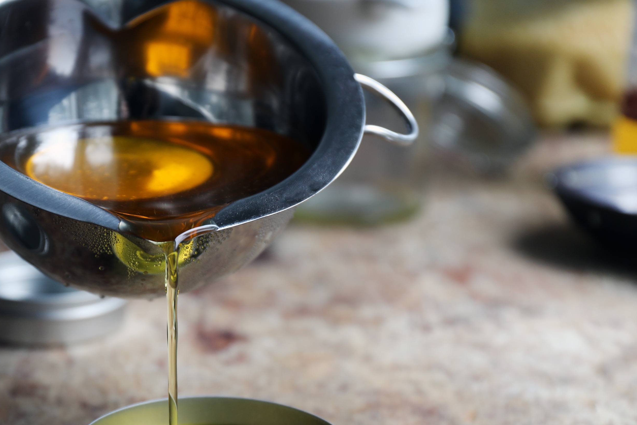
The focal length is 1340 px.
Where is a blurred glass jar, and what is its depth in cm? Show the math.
Location: (381, 160)
Edges: (351, 223), (438, 46)
Size in pixels = √((438 − 351)² + (223 − 46)²) = 197 px
Actual size ≈ 8.4 cm
Depth = focal length × actual size ÷ size in pixels = 1340 × 8.4 ÷ 197 = 57.1 cm
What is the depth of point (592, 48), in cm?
65.7
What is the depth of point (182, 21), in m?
0.385
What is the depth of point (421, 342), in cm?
44.8
